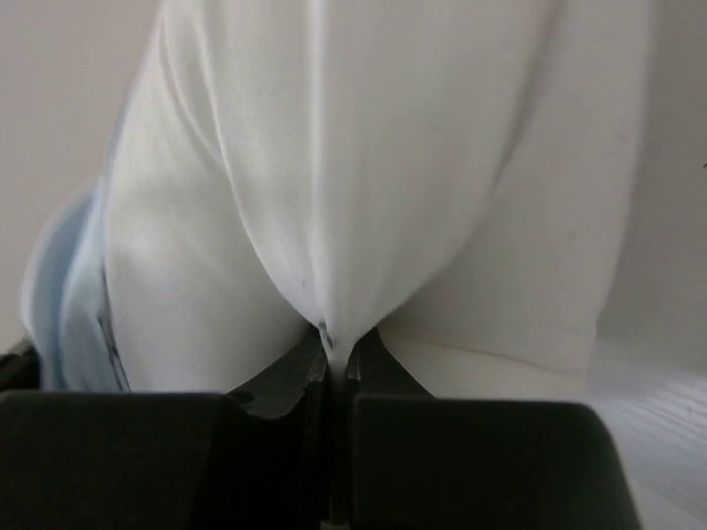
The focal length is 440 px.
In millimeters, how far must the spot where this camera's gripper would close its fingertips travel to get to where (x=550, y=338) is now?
100

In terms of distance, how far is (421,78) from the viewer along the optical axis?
0.166m

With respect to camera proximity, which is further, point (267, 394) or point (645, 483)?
point (645, 483)

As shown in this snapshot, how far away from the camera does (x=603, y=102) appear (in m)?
0.181

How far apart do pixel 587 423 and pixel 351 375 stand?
0.058 metres

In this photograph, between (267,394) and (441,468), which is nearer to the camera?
(441,468)

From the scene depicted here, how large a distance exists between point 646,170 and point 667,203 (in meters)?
0.016

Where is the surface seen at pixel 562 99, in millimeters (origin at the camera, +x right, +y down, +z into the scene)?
(85, -69, 183)

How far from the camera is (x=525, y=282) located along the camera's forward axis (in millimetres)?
189

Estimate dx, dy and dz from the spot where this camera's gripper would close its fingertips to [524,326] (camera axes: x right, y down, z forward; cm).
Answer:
(7.6, 0.9, 4.0)

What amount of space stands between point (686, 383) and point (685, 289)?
0.131ft

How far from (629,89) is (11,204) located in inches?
30.97

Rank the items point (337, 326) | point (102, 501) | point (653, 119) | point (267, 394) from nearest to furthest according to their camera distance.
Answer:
1. point (102, 501)
2. point (267, 394)
3. point (337, 326)
4. point (653, 119)

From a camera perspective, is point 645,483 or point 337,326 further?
point 645,483

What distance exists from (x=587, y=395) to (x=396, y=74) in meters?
0.182

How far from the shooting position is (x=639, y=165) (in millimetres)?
182

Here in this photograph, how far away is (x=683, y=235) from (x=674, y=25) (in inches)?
3.26

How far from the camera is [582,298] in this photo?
0.627 feet

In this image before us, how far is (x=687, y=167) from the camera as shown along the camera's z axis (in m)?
0.171

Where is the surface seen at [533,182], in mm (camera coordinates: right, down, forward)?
(73, -34, 187)

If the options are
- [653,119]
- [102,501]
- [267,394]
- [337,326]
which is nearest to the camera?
[102,501]

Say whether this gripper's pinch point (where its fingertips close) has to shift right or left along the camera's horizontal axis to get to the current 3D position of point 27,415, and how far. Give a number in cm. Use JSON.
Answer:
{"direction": "left", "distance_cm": 2.0}

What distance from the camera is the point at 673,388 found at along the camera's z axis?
0.606 ft

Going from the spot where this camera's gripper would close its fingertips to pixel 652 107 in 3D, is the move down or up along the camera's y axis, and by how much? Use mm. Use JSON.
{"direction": "up", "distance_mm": 83}

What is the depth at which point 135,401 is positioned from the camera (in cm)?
3.3

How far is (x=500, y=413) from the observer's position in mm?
33

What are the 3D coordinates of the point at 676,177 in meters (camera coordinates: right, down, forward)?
(0.127, -0.034, 0.174)
